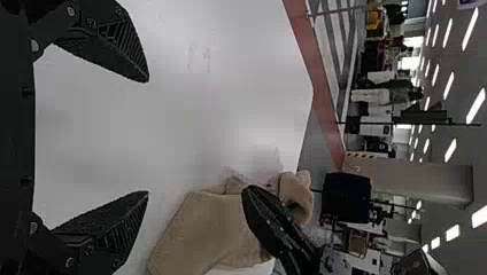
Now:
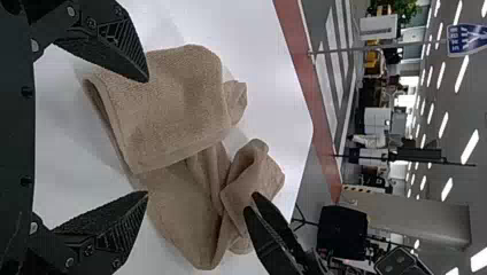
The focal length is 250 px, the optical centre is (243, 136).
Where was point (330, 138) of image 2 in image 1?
[331, 104]
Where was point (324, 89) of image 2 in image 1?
[324, 53]
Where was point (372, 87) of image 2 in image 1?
[375, 50]
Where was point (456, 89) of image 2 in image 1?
[463, 47]
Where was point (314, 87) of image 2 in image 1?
[314, 53]
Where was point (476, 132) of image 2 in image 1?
[482, 90]
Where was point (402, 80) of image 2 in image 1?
[406, 41]
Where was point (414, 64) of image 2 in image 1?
[419, 24]
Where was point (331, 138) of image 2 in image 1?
[333, 104]
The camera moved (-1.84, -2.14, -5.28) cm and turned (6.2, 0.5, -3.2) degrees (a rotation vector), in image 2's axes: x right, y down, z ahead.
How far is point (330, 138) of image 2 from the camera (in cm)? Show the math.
Match in image 1: (331, 104)
Lens distortion: small
Corrected for the turn = (331, 104) rotated by (-6.2, -0.5, 3.2) degrees = (329, 136)
Parallax in y = 136 - 138 = -2 px, too small to triangulate
Estimated depth ~ 497.1 cm
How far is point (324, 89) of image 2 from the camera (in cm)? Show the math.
Match in image 1: (324, 53)
Lens distortion: small
Corrected for the turn = (324, 53) rotated by (-6.2, -0.5, 3.2) degrees = (323, 87)
Parallax in y = 87 - 89 = -2 px, too small to triangulate
Estimated depth ~ 435.1 cm
